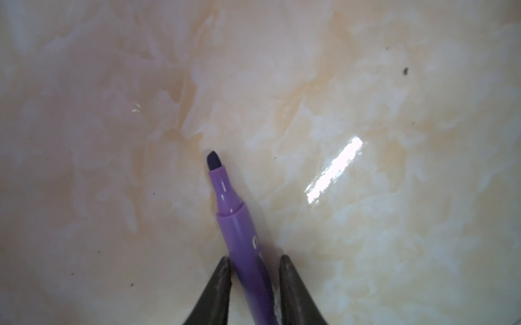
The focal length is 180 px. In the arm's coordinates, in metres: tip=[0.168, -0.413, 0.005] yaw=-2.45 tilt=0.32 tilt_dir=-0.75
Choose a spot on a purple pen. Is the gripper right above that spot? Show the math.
Purple pen: at (237, 225)
Spot straight below the gripper: (252, 267)
Gap right in the image: about -0.007 m
Gap up in the image: about 0.025 m
Image right, in the arm's axes = (cos(yaw), sin(yaw)) = (cos(-2.45), sin(-2.45)) = (-0.770, -0.638)
Image up, in the arm's axes = (-sin(yaw), cos(yaw)) = (0.638, -0.770)
Move = gap right * image right + gap up * image up = -0.007 * (-0.770, -0.638) + 0.025 * (0.638, -0.770) = (0.021, -0.015) m
Goal = tip + move = (0.168, -0.413) + (0.021, -0.015) = (0.189, -0.428) m
Distance to move = sqrt(0.021^2 + (-0.015)^2) = 0.026 m
Lined up (within 0.02 m)? 0.026 >= 0.02, so no
